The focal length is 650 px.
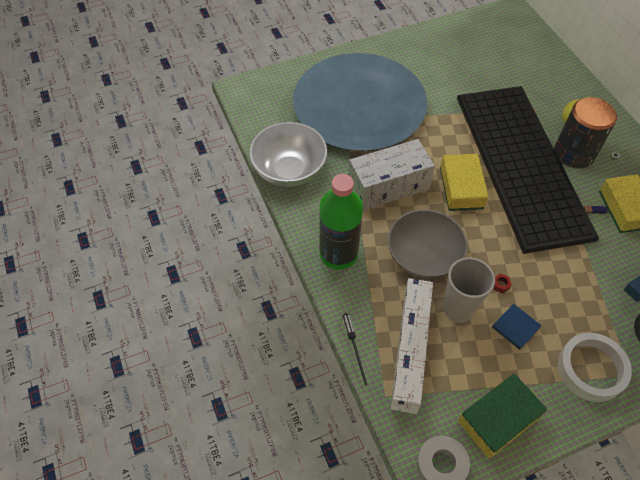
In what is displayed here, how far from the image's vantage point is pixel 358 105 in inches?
48.81

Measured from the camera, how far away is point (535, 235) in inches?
42.10

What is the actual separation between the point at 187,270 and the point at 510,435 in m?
1.199

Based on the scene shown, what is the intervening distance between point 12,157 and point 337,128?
1.357 metres

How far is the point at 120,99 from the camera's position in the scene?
7.339 ft

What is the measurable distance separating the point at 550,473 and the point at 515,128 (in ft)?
2.886

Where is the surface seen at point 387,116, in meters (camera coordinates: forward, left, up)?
(1.225, -0.127, 0.233)

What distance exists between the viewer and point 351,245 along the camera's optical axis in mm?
997

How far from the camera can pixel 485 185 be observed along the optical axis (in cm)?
109.7

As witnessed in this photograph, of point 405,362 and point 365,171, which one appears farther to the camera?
point 365,171

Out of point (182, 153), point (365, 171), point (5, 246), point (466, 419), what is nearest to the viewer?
point (466, 419)

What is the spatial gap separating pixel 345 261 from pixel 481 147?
351 mm

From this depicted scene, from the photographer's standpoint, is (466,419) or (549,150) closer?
(466,419)

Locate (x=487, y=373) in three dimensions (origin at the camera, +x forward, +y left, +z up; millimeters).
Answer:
(955, -246, -196)

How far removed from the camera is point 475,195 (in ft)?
3.559

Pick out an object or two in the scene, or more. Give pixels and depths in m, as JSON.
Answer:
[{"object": "bowl", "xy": [426, 243], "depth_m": 1.072}, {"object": "sponge", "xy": [623, 201], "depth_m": 1.081}]

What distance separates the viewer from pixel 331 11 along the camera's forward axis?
2493 mm

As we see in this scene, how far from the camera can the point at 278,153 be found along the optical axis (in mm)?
1174
